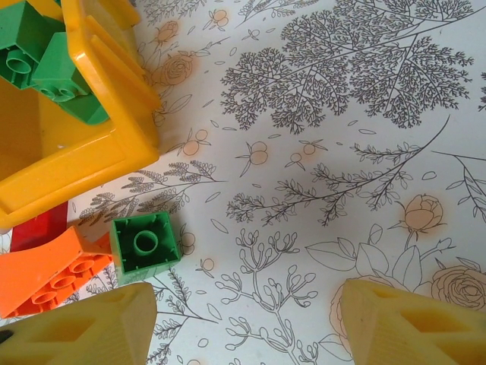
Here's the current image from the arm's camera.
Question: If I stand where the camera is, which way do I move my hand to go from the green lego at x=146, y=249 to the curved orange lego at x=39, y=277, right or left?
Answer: left

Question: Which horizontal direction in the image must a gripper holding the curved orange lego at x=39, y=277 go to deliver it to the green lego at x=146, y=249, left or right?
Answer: right

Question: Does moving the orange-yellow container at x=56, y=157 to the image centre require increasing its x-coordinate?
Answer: yes

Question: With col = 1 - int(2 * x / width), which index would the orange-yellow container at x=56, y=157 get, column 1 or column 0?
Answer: column 1

